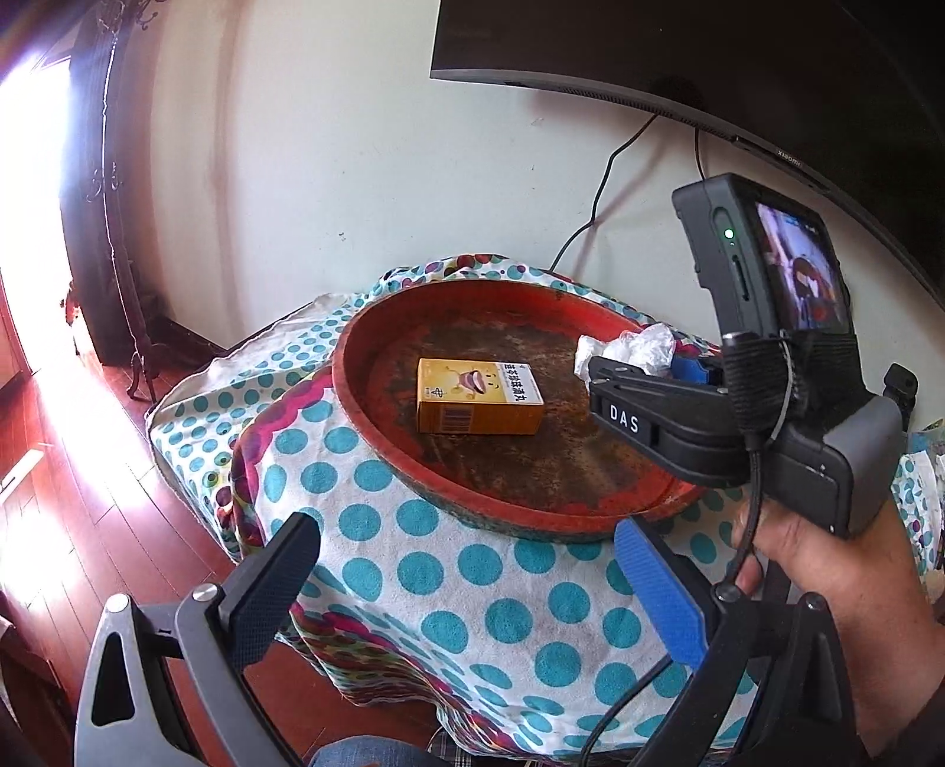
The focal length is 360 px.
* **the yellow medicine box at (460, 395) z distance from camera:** 24.4 centimetres
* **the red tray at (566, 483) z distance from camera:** 23.6 centimetres
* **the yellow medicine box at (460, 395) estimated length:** 8.6 centimetres
